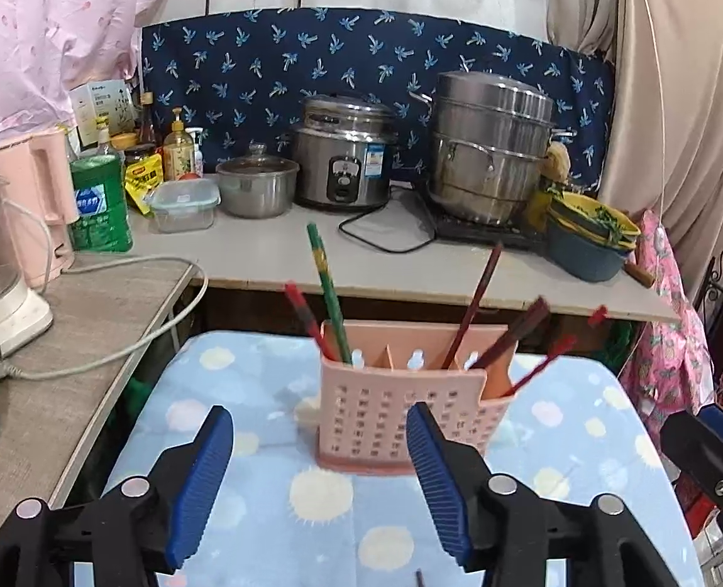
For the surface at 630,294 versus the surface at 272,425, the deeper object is the surface at 630,294.
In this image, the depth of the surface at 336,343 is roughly 33.6 cm.
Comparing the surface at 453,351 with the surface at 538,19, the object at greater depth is the surface at 538,19.
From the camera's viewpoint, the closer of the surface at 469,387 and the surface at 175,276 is the surface at 469,387.
